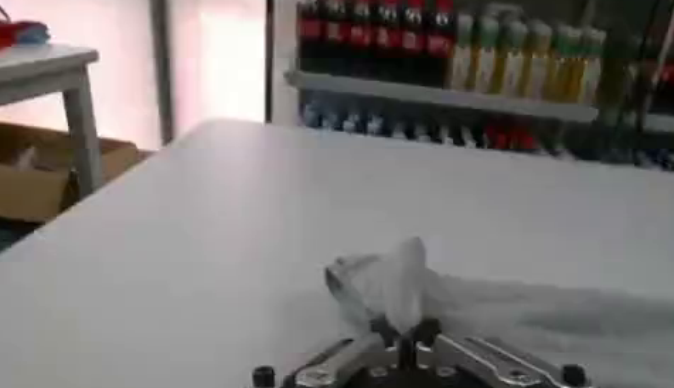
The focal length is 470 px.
- Tell me the distance from the viewpoint to point (462, 63). (in mm)
- 1282 millimetres
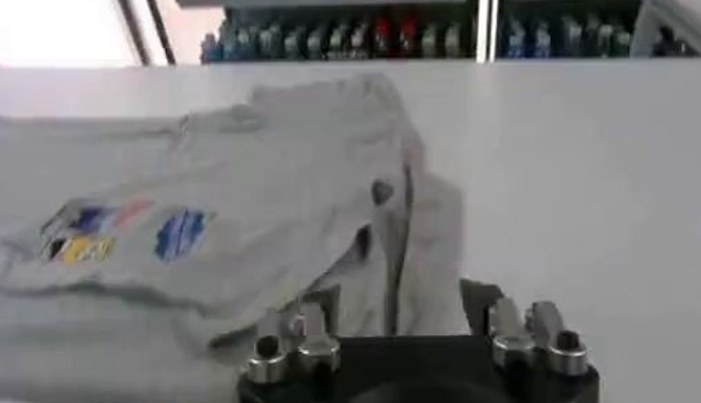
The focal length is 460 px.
- Tell me the distance from the viewpoint to point (247, 294). (in mm)
- 322 millimetres
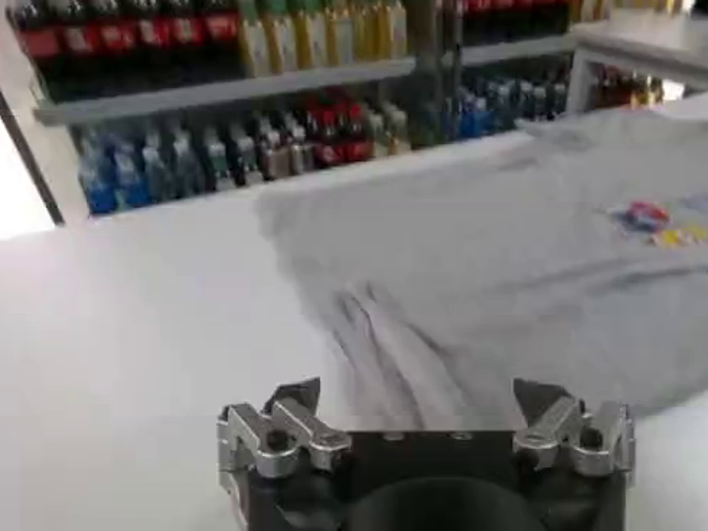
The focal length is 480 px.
- Tell me the distance from the viewpoint to point (351, 295). (in mm)
- 346 millimetres
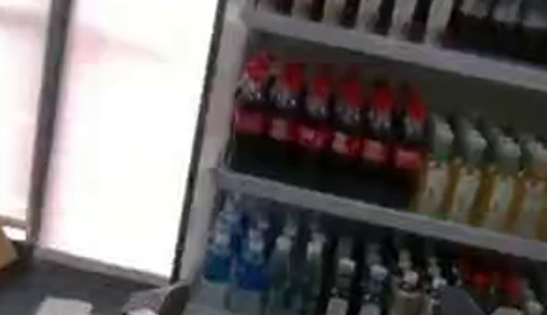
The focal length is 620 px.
- Tell me the distance from the viewpoint to point (155, 269). (in mm)
- 2185 millimetres
